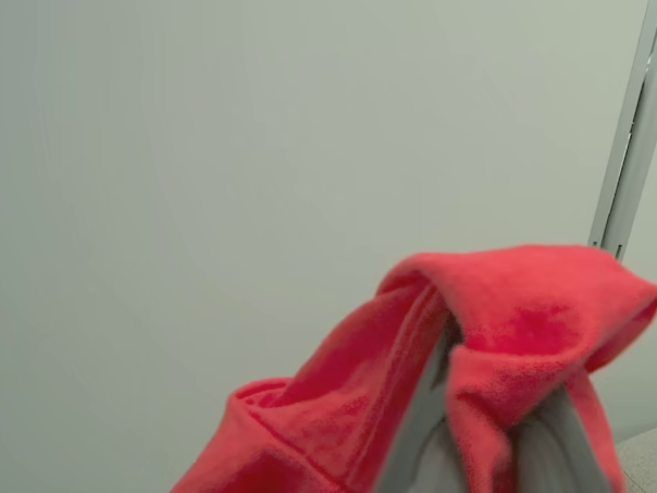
How far into the scene is the red garment seen at (529, 309), counting from the camera?
2.8 inches
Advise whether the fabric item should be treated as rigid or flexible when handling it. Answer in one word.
Flexible
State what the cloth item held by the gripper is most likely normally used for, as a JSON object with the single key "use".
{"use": "wearing as clothing"}
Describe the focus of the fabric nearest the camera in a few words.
Soft and slightly blurry
